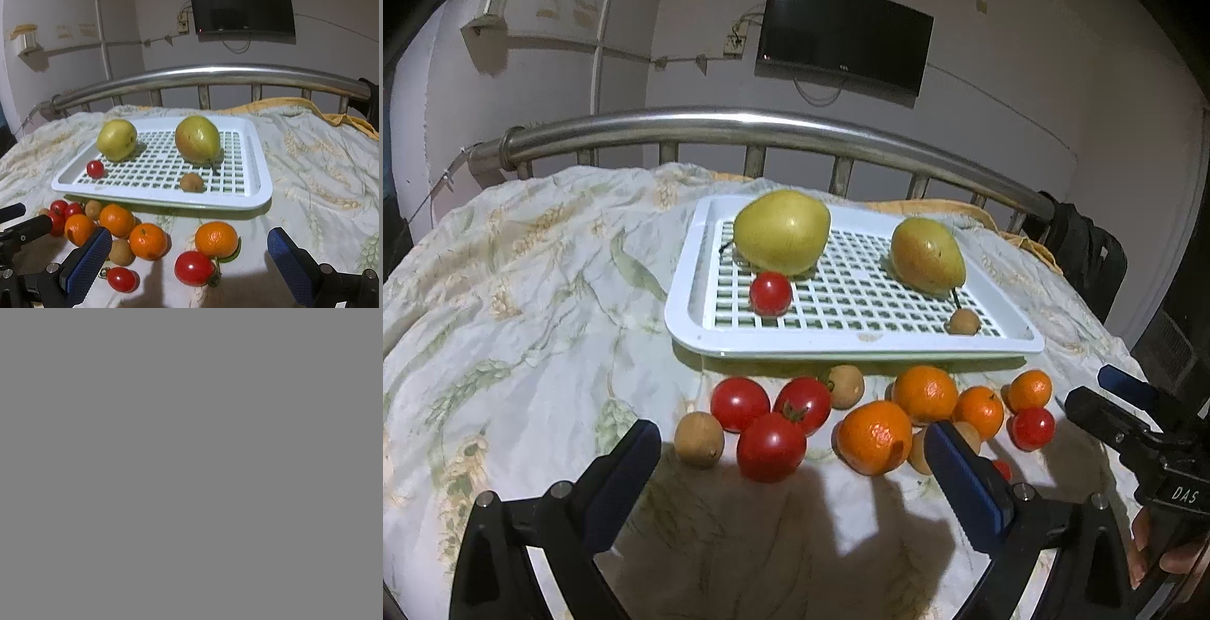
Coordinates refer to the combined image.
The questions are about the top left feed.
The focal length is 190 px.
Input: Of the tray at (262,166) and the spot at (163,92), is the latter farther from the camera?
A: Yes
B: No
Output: A
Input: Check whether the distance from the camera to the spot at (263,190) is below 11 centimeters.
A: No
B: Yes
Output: A
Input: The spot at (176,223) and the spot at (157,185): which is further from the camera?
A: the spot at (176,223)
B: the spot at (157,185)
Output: B
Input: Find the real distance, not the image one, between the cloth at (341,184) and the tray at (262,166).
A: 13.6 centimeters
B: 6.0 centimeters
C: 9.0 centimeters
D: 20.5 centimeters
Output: A
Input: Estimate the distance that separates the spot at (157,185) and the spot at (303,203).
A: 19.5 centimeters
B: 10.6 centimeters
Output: A
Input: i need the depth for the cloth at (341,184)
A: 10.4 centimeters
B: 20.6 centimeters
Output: B
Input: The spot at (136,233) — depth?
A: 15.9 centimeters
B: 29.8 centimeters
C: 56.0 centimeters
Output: A
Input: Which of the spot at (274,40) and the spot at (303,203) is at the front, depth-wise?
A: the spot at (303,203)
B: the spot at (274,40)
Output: A
